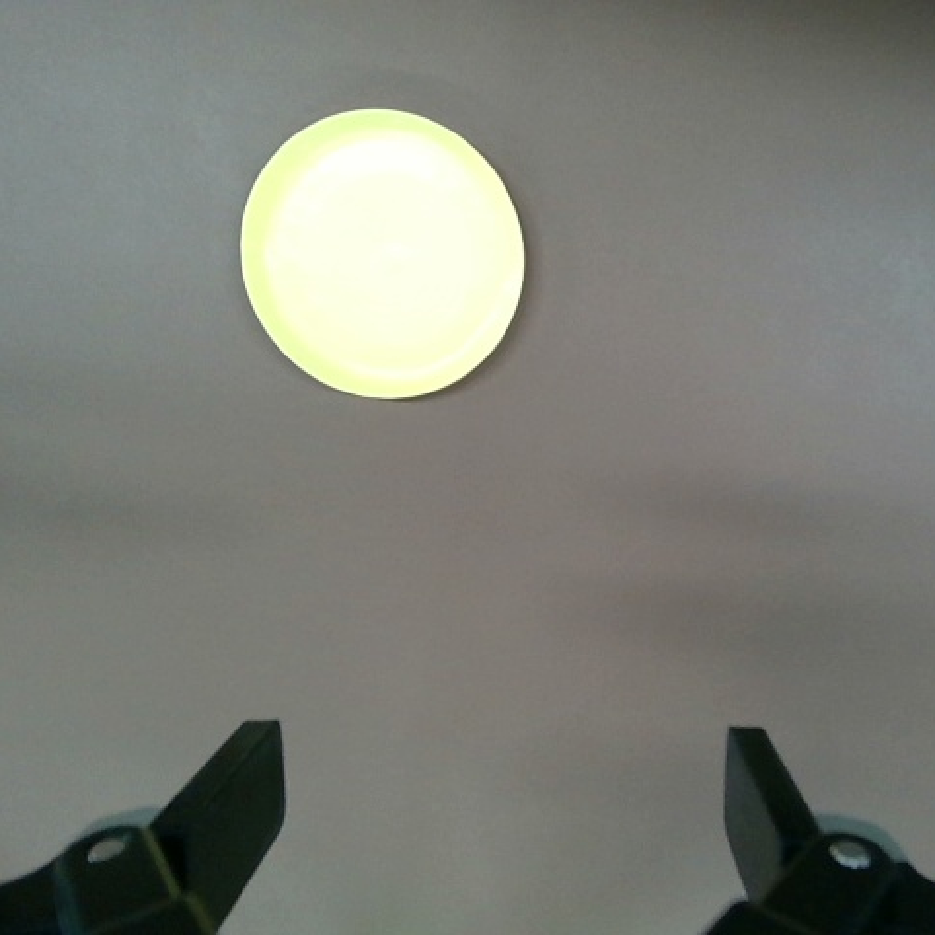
Question: Give the two-axis move, ignoring depth, that centers the gripper on the yellow plate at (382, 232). In inches, please. Reply in plain English.
Answer: Needs 4.2 in to the left and 7.0 in up to point at the yellow plate.

Question: Checking: how far is the yellow plate from my camera right now? In inches, please. Tell me briefly.
Answer: Depth: 19.9 in.

